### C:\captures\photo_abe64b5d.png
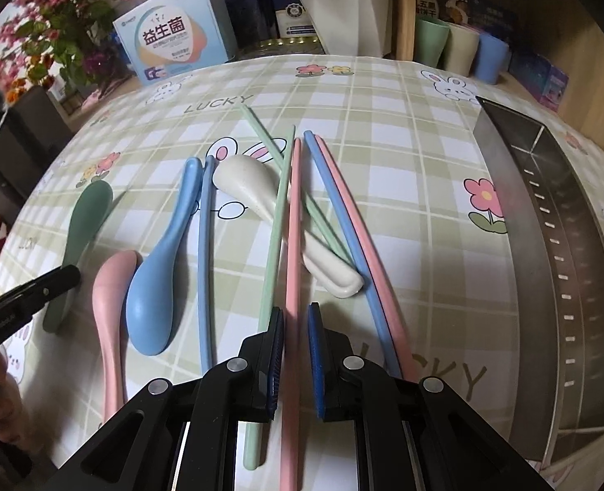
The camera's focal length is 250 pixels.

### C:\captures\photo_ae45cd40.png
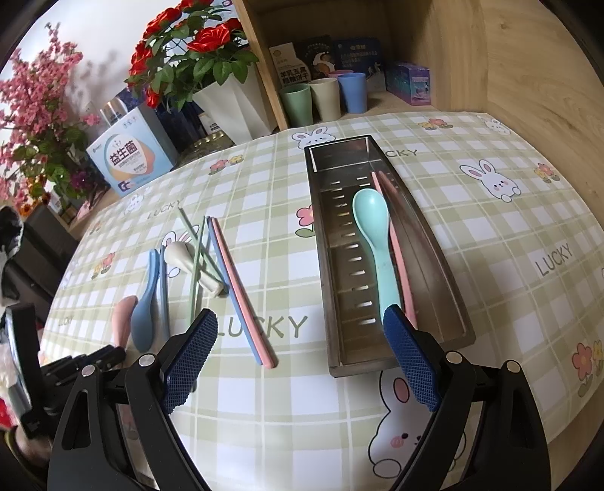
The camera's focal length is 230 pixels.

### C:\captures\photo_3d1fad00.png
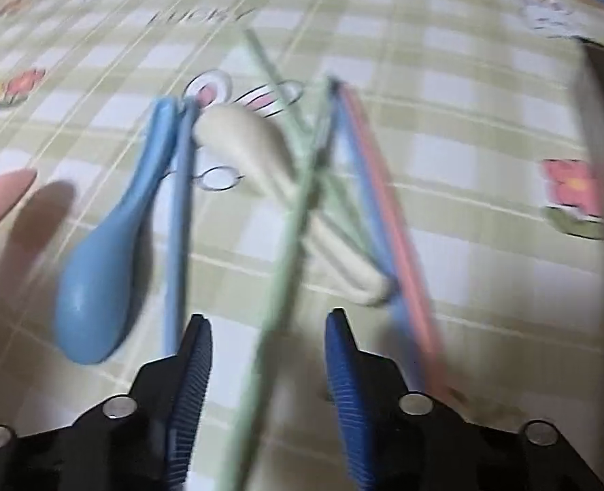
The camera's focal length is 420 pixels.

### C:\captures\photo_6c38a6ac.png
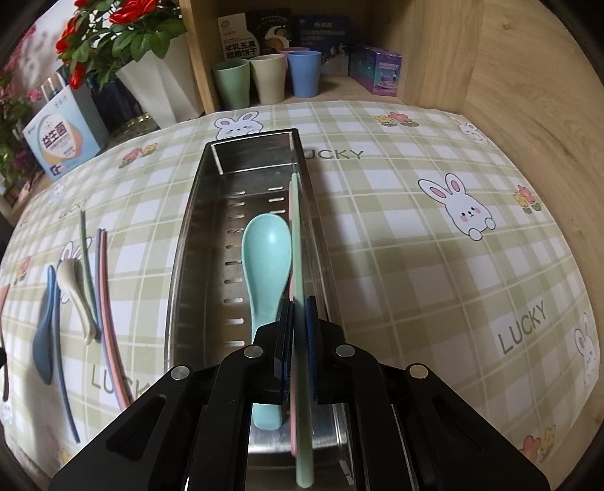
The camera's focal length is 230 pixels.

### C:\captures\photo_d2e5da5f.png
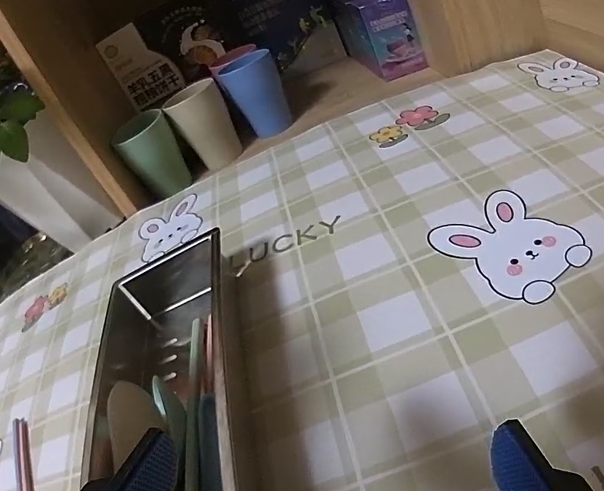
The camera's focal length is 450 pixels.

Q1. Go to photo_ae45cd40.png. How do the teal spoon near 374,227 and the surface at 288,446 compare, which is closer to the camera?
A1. The surface at 288,446.

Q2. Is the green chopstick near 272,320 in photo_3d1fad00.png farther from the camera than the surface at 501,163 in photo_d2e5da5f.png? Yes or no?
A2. No.

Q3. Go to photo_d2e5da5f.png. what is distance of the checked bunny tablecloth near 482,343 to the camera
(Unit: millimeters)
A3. 207 mm.

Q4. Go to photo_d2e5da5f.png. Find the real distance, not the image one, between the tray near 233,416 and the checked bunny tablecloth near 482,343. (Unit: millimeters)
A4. 127 mm.

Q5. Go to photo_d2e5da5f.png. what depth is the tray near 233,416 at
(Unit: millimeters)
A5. 194 mm.

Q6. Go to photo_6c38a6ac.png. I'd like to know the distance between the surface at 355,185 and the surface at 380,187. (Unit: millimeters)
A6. 27 mm.

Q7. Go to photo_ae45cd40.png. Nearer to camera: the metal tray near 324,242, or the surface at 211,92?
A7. The metal tray near 324,242.

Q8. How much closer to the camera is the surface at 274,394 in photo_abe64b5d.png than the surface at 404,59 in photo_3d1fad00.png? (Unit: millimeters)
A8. 185 mm.

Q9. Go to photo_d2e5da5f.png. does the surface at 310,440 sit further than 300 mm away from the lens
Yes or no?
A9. No.

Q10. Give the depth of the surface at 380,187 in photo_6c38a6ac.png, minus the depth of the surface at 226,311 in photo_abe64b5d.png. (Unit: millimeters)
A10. 86 mm.

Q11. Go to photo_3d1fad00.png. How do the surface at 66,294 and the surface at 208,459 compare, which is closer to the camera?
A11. The surface at 208,459.

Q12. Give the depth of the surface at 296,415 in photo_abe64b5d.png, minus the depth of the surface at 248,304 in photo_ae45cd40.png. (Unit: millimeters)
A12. -118 mm.

